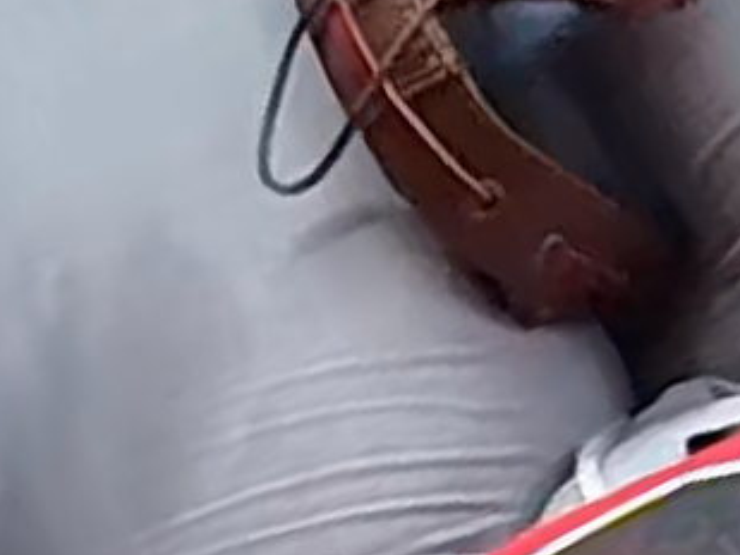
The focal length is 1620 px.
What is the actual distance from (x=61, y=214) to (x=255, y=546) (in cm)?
7.8

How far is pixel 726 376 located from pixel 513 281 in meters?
0.07

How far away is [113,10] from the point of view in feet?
1.08

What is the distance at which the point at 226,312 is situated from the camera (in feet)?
1.06

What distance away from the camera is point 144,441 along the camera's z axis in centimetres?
32.4

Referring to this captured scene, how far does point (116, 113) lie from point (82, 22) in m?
0.02

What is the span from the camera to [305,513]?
1.047 ft

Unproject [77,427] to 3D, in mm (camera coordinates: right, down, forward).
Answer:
(-58, 30, 329)

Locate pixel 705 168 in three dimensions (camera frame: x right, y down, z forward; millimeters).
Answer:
(74, -24, 355)

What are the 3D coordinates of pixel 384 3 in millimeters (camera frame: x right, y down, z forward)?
(3, -51, 301)

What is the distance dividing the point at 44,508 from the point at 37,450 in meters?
0.01

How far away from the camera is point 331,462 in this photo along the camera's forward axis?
321mm

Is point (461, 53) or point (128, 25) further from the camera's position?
point (128, 25)

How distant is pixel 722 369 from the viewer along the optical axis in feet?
1.21

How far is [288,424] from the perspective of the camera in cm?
32.0

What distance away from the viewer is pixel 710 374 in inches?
14.80

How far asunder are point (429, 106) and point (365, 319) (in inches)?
1.98

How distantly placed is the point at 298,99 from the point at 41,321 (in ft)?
0.24

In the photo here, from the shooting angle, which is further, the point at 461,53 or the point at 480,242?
the point at 480,242

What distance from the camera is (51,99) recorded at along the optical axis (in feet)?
1.09

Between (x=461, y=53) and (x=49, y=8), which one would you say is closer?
(x=461, y=53)
